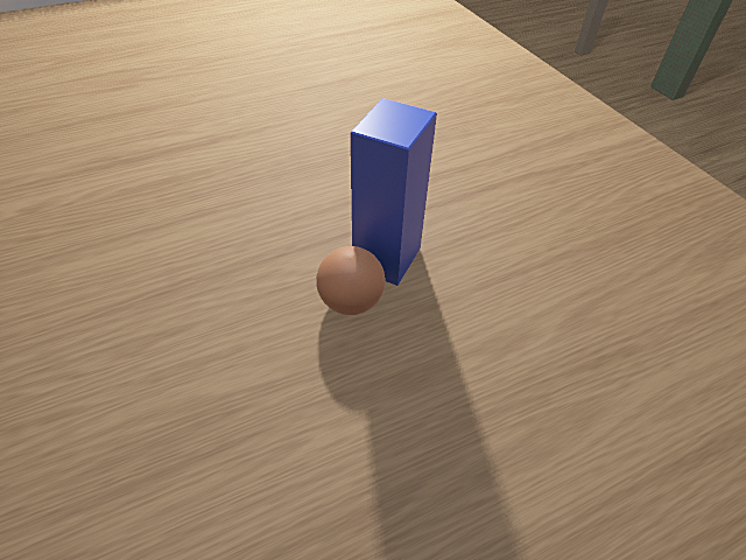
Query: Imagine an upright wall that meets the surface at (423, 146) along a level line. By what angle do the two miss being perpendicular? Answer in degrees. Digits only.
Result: 90
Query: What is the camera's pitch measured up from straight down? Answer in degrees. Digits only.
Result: 41
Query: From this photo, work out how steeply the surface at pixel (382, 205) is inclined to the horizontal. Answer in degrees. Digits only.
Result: 90
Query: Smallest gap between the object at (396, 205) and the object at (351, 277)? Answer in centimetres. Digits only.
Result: 0.5
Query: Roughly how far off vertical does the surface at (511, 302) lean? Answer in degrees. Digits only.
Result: 90
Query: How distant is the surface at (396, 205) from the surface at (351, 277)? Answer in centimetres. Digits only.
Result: 4.9
